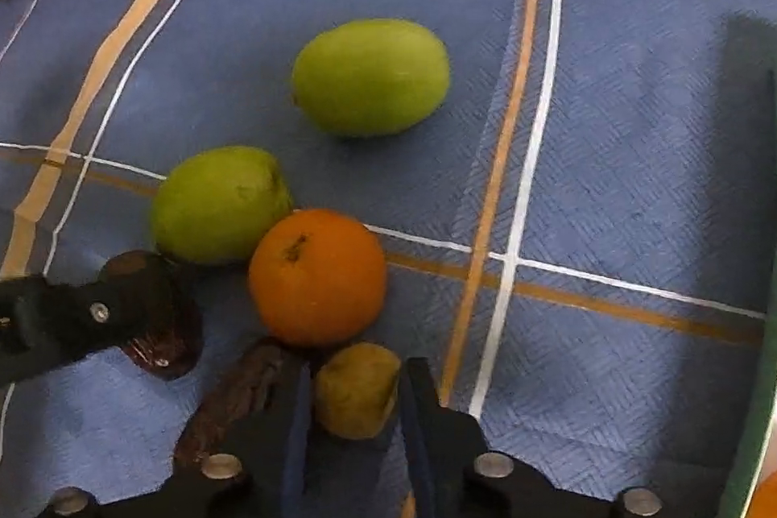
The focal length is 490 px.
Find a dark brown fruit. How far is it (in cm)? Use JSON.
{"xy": [165, 348], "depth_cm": 14.3}
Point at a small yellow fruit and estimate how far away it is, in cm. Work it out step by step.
Position in the image: (357, 381)
Edge pixels: (348, 439), (362, 342)
Size in pixels = sqrt((362 - 348)^2 + (439 - 342)^2) = 98 px
Actual size ≈ 2.6 cm
Distance = focal length * actual size / size in pixels = 490 * 2.6 / 98 = 13.0 cm
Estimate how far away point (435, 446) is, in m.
0.085
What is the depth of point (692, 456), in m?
0.099
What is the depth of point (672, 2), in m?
0.140
